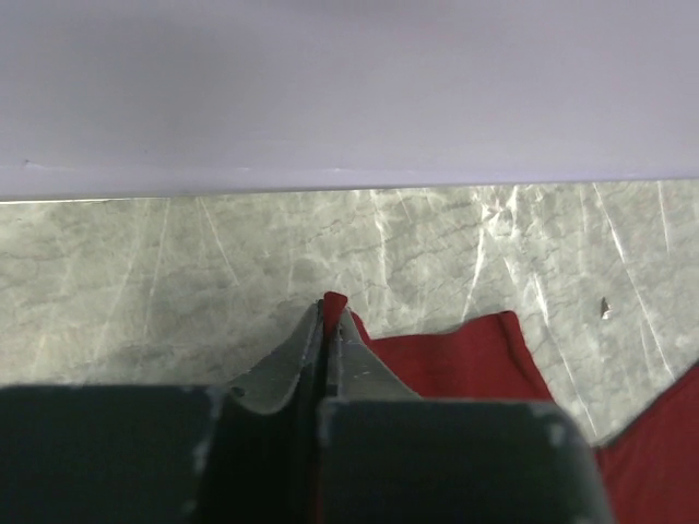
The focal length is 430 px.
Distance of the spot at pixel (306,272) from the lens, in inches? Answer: about 7.6 in
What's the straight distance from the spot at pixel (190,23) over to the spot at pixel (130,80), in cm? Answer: about 4.1 cm
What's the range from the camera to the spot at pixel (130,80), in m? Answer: about 0.172 m
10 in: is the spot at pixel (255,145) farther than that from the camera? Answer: nope
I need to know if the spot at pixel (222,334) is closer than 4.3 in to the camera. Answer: nope
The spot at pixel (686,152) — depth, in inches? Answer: about 14.3 in
